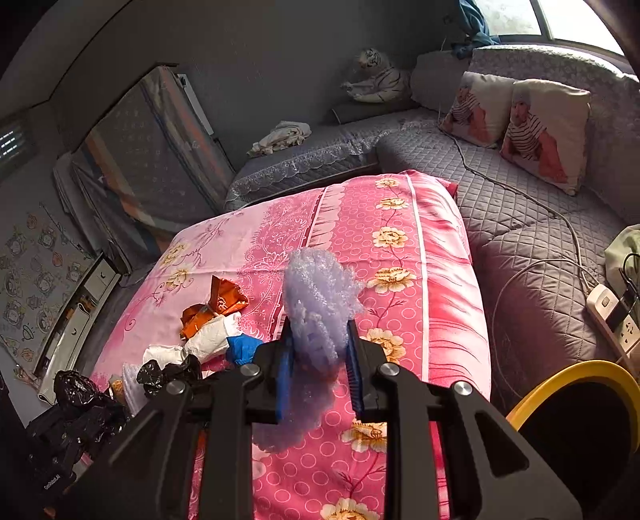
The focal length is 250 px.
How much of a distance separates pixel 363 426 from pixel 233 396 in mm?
158

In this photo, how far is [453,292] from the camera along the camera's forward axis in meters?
0.266

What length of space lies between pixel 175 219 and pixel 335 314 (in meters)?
2.350

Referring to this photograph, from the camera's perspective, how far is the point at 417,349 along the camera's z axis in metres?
0.211

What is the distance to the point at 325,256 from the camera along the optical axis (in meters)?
0.119

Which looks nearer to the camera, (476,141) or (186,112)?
(476,141)

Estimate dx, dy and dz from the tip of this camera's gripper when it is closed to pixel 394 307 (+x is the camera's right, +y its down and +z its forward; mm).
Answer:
(79, 15, 124)

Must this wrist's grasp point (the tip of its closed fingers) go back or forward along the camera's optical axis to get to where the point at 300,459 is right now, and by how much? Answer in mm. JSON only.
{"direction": "forward", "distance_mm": 35}

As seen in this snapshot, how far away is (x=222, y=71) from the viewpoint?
1.620 metres

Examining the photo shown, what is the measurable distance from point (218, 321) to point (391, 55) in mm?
2313

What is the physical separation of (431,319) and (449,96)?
1.605 m

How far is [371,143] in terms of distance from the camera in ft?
4.112

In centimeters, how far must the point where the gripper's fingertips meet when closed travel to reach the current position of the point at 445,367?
14.7

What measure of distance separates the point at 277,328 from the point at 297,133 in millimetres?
1697

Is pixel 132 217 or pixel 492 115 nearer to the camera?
pixel 492 115

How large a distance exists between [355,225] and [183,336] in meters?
0.312

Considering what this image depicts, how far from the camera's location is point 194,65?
152.8 centimetres

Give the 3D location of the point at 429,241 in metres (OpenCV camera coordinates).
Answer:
(0.156, -0.026, 0.323)

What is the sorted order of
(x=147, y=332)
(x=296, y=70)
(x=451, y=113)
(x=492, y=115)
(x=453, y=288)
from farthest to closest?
(x=296, y=70)
(x=451, y=113)
(x=492, y=115)
(x=147, y=332)
(x=453, y=288)

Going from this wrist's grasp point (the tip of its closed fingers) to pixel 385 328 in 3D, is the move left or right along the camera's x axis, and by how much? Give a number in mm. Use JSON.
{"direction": "right", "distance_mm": 66}

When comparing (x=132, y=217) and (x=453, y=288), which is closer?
(x=453, y=288)

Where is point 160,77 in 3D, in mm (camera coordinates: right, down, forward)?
(-1236, -1420, 1193)

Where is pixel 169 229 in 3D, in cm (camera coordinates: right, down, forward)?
(-144.0, -29.9, 203.3)

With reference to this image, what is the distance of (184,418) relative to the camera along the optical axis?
5.5cm

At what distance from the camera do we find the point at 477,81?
2.401 feet

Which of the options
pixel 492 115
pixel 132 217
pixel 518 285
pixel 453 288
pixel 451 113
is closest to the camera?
pixel 453 288

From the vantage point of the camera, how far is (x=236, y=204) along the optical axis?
4.672 ft
